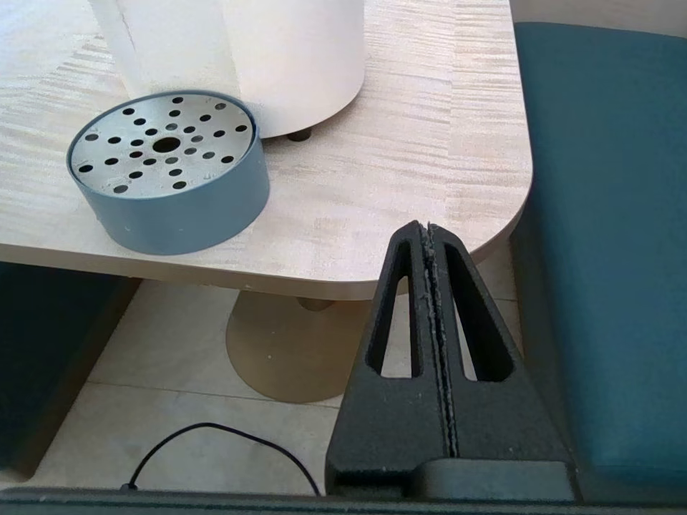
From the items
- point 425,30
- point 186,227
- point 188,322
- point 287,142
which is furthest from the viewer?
point 188,322

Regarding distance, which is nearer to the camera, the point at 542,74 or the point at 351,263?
the point at 351,263

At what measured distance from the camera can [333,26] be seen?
1.117 ft

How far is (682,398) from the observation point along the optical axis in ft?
1.677

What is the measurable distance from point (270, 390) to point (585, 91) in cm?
92.6

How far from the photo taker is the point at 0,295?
0.760m

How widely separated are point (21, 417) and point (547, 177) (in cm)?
100.5

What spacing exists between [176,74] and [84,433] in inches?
34.58

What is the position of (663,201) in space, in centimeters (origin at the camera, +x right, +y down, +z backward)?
(53.0, -9.3, -71.7)

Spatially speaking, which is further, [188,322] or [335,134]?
[188,322]

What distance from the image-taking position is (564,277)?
65.5 cm

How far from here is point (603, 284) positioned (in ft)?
2.044

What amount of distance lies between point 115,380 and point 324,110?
89.1cm

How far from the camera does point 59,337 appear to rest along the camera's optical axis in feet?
2.950

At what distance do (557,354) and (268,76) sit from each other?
1.731ft

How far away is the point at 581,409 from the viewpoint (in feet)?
1.813

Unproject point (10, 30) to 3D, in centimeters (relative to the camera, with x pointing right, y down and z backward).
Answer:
(-38.0, -26.1, -55.8)

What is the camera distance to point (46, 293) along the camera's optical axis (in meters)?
0.855

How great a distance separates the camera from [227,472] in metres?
0.883

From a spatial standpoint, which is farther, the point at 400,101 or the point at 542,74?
the point at 542,74

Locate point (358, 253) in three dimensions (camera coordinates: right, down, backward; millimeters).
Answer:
(10, -3, -302)

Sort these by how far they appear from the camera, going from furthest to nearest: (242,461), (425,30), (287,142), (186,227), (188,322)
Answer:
1. (188,322)
2. (242,461)
3. (425,30)
4. (287,142)
5. (186,227)

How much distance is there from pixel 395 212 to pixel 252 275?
0.107m
